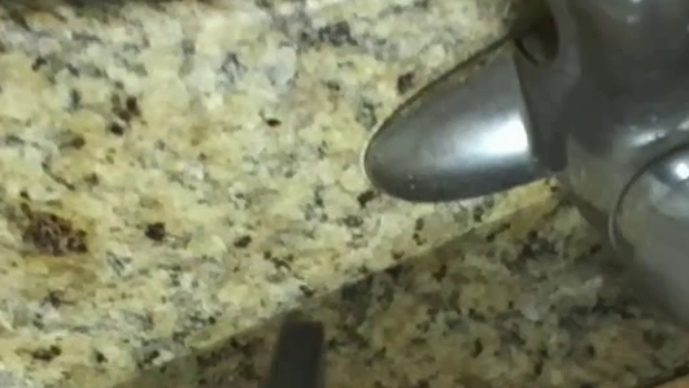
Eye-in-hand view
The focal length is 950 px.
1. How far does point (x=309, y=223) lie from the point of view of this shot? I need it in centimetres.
30.2 cm.
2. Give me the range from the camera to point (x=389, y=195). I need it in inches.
11.5 in.
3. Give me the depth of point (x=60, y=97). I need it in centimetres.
25.6 cm.
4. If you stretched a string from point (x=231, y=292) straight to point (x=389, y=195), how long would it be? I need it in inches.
2.7 in.
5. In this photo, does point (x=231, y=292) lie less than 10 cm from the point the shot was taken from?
No.
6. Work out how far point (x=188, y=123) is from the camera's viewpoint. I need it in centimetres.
26.7 cm.
